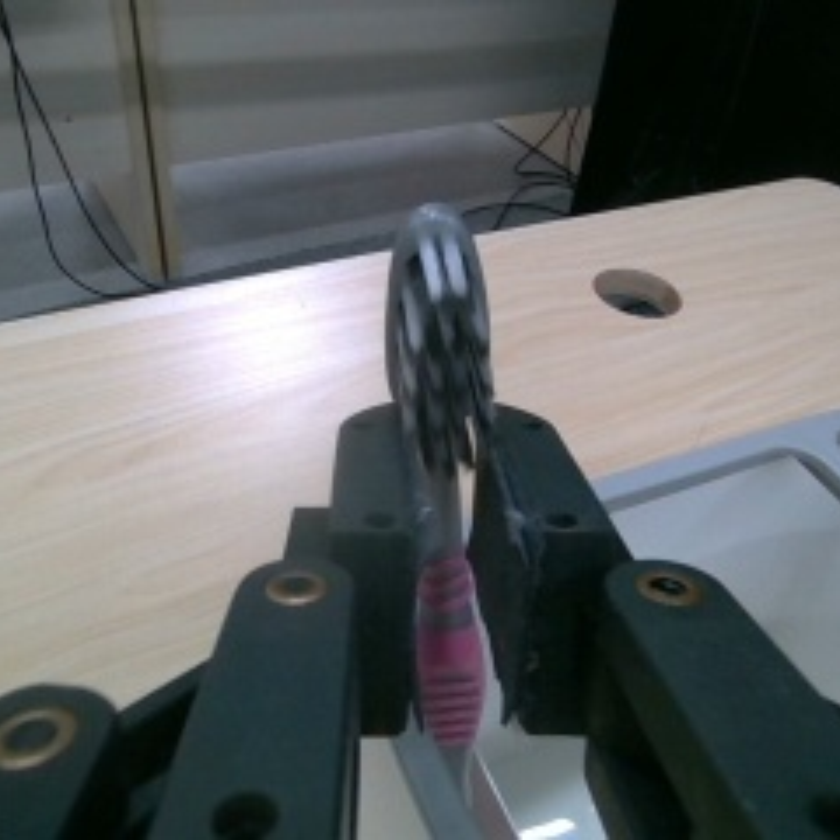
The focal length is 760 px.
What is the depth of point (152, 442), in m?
0.310
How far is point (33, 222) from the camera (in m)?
1.400
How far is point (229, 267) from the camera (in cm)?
155.3
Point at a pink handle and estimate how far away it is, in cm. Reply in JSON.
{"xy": [453, 663], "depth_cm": 10.0}
